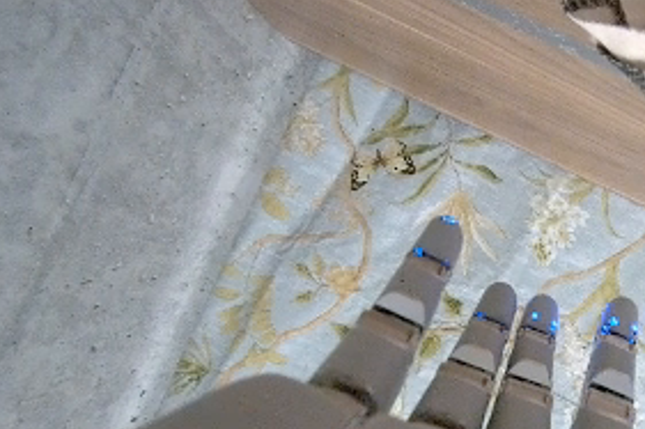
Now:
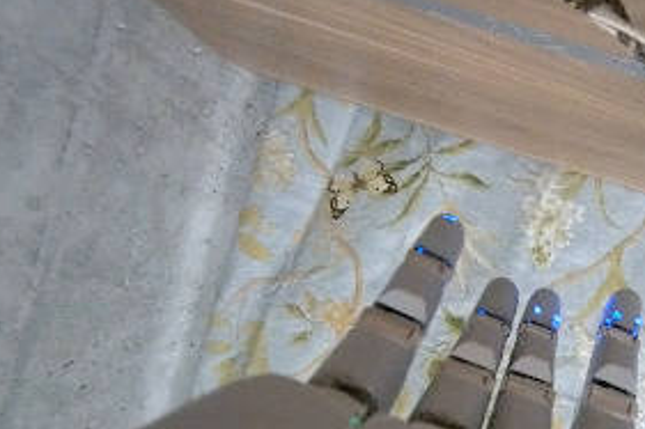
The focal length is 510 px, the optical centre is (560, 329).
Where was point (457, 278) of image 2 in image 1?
[459, 272]
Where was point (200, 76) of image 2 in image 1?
[249, 41]
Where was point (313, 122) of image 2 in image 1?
[346, 99]
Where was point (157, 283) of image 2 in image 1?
[179, 224]
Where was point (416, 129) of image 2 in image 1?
[440, 118]
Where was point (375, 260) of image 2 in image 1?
[385, 234]
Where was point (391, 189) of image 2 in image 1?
[409, 170]
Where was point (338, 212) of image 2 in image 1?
[357, 184]
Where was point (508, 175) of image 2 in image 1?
[521, 172]
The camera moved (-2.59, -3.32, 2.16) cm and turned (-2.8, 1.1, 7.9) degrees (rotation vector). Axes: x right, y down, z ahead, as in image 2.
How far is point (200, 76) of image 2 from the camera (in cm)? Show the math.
Match in image 1: (249, 41)
Lens distortion: small, but non-square pixels can throw off triangulation
Depth by eye: about 54.6 cm
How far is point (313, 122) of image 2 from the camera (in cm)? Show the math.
Match in image 1: (346, 99)
Lens distortion: small, but non-square pixels can throw off triangulation
Depth by eye: about 60.0 cm
